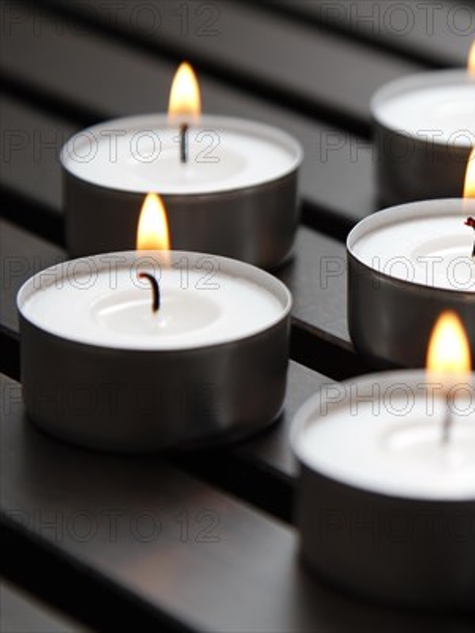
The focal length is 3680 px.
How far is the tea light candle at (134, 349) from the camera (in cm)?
53.9
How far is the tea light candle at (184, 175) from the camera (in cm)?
60.1
